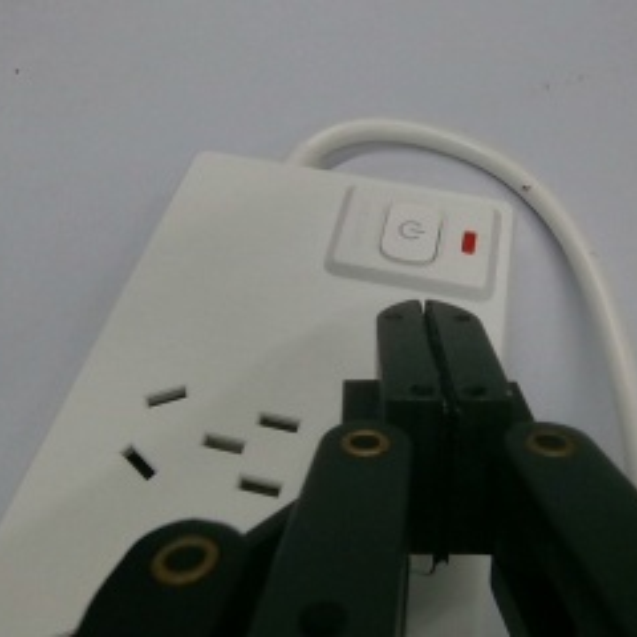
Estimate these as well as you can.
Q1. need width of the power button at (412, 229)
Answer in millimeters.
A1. 13 mm

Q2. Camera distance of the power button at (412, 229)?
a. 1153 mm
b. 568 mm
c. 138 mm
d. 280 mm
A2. c.

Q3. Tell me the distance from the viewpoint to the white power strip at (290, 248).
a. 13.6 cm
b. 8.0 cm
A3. a.

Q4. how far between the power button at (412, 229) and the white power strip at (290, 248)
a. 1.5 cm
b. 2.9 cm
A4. b.

